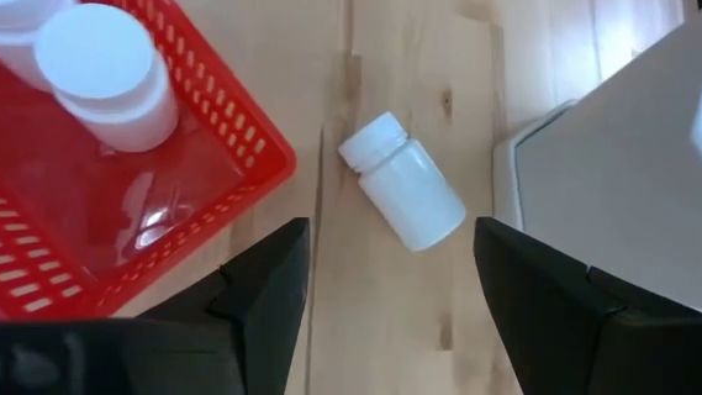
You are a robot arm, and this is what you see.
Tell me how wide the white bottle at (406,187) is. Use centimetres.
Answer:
Something like 3.8cm.
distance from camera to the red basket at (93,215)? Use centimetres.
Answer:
Around 18.8cm.
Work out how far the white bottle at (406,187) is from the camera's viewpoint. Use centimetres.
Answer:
Roughly 20.5cm.
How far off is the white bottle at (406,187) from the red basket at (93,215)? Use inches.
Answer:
5.9in or so.
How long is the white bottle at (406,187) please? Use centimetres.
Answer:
My estimate is 6.9cm.
